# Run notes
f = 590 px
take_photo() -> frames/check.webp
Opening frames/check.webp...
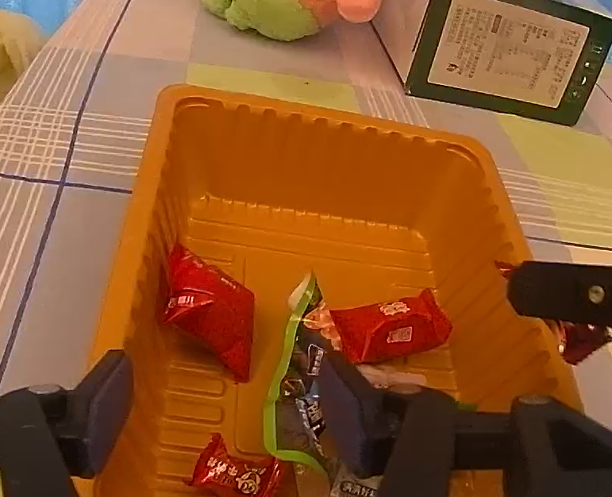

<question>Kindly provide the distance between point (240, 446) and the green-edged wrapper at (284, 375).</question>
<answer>0.043 metres</answer>
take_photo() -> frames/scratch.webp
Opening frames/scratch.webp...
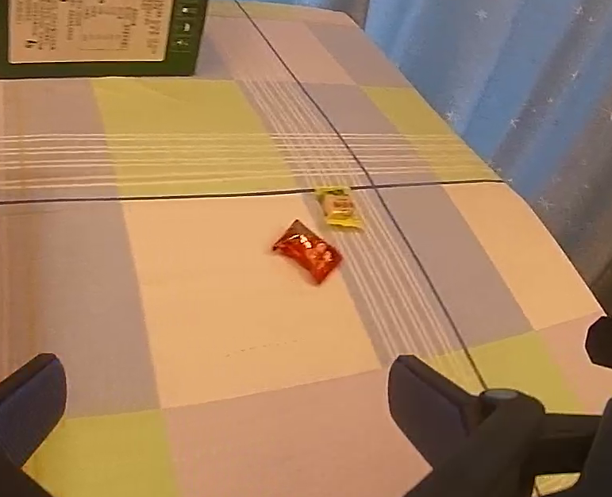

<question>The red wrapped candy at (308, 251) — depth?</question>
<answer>0.423 metres</answer>
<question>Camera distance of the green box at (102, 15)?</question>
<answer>0.488 metres</answer>
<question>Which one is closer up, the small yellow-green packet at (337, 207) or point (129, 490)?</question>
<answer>point (129, 490)</answer>
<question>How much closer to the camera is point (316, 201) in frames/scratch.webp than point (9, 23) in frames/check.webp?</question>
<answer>0.365 metres</answer>
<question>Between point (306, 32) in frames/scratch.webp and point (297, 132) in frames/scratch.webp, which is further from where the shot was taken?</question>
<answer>point (306, 32) in frames/scratch.webp</answer>
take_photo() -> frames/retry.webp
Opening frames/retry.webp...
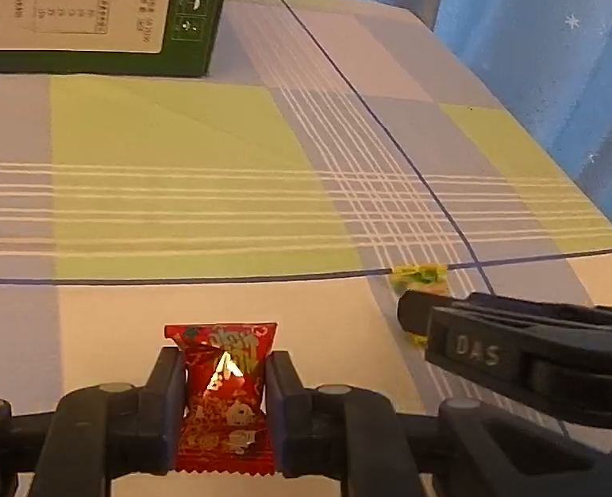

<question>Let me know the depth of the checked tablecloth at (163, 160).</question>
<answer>0.314 metres</answer>
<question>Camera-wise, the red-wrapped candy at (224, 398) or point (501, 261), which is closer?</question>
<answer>the red-wrapped candy at (224, 398)</answer>
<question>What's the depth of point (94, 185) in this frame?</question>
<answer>0.283 metres</answer>
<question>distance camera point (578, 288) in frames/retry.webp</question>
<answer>0.341 metres</answer>
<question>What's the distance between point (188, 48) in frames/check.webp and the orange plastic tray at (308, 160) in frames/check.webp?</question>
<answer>0.218 metres</answer>
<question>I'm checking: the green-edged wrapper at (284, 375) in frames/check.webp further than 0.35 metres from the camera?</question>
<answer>no</answer>
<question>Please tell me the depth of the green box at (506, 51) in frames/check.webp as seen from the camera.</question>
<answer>0.510 metres</answer>
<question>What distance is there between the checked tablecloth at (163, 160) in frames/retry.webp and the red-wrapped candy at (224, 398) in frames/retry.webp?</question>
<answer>0.203 metres</answer>
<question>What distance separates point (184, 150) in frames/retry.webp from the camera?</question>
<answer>0.325 metres</answer>
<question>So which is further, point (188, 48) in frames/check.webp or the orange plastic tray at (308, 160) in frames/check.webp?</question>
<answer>point (188, 48) in frames/check.webp</answer>
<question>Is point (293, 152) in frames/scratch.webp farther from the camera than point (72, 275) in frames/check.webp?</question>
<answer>yes</answer>
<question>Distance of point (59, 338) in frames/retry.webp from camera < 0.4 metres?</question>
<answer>yes</answer>
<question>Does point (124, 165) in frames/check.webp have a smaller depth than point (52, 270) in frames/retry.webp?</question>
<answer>no</answer>
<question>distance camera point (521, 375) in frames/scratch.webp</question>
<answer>0.413 metres</answer>
